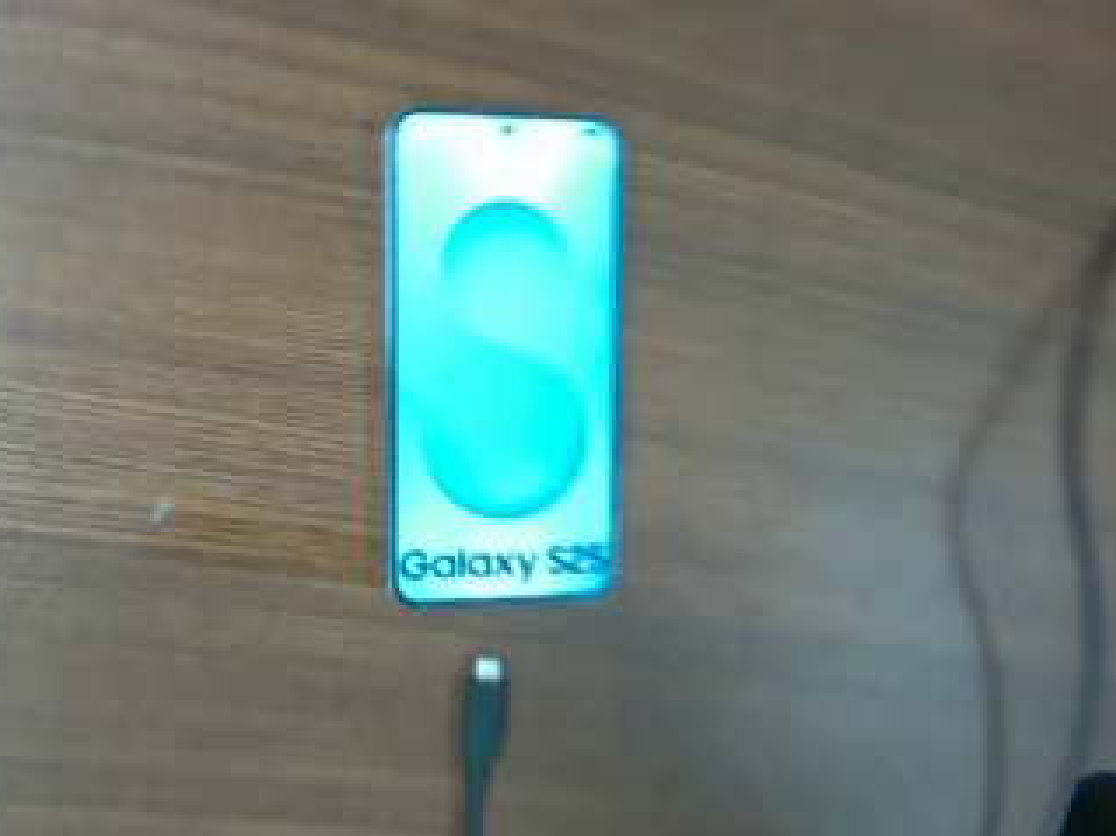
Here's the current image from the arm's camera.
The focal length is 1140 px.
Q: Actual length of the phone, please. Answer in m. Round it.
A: 0.14
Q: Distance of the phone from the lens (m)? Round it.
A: 0.33
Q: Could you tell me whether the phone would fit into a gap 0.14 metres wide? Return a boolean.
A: true
